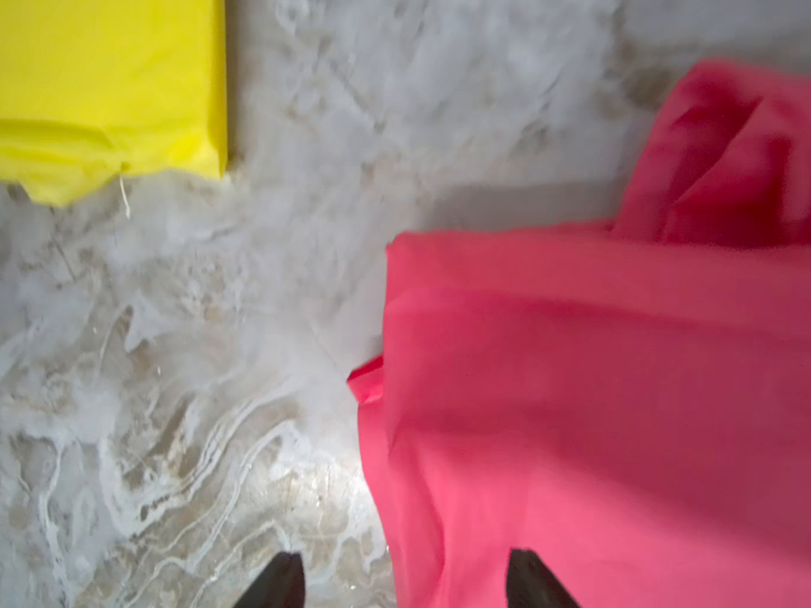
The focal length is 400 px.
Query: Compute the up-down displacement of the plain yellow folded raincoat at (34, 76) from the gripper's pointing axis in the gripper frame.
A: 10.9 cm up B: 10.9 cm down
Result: A
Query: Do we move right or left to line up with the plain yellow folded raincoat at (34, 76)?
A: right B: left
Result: B
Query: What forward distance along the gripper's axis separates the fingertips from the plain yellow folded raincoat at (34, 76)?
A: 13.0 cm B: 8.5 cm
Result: A
